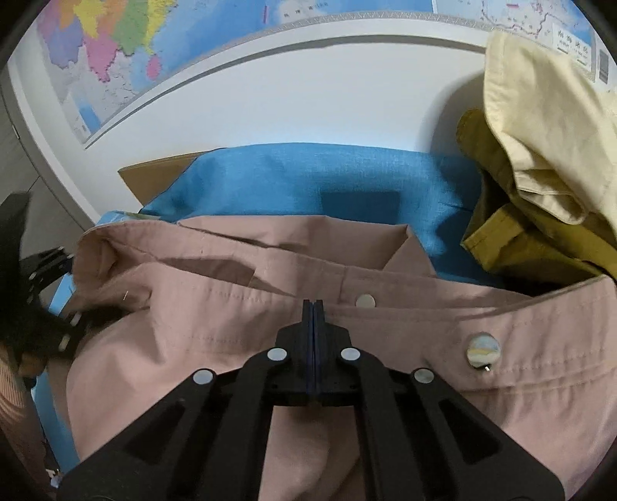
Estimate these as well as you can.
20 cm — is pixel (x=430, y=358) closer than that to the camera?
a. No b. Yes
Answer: b. Yes
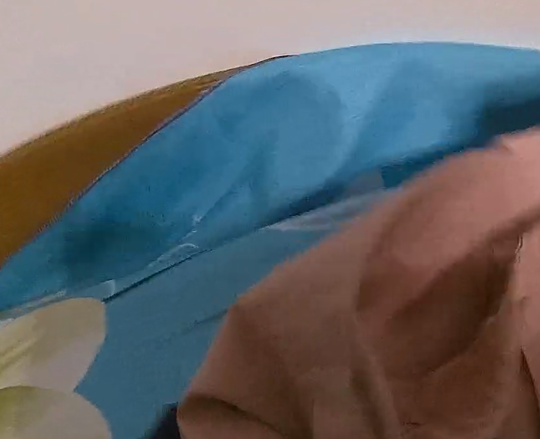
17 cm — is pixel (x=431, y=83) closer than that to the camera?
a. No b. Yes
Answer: a. No
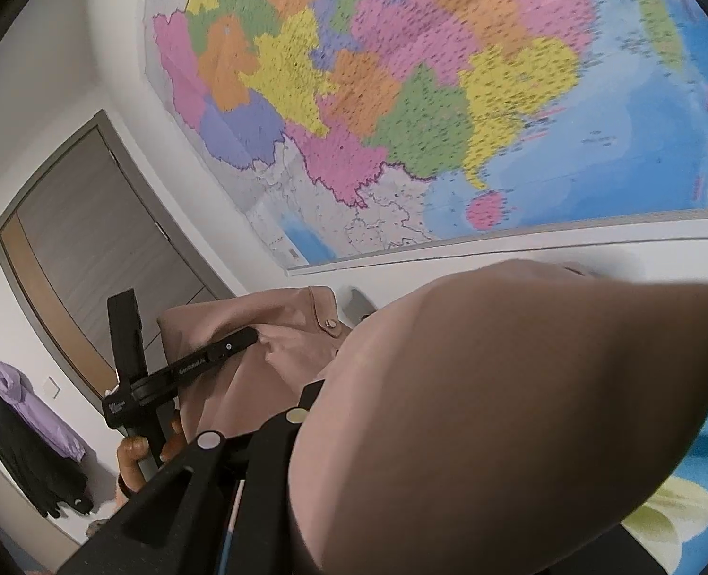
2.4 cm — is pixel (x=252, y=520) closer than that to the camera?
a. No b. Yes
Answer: a. No
